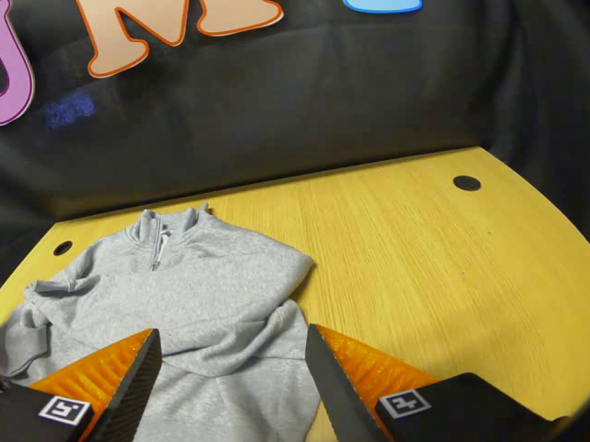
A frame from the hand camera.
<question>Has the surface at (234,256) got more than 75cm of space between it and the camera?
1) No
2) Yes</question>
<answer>1) No</answer>
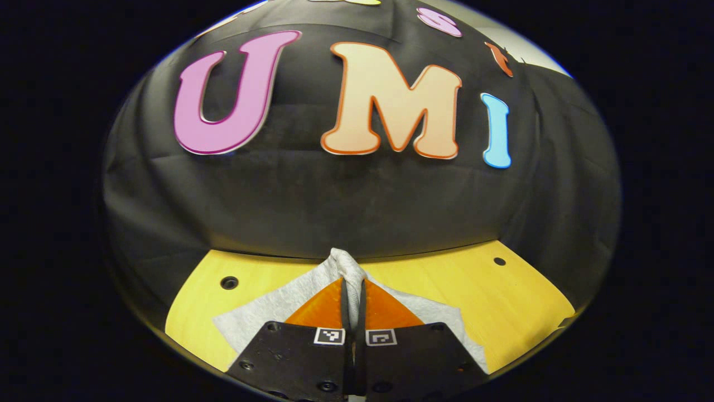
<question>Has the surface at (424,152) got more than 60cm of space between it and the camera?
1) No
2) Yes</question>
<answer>1) No</answer>
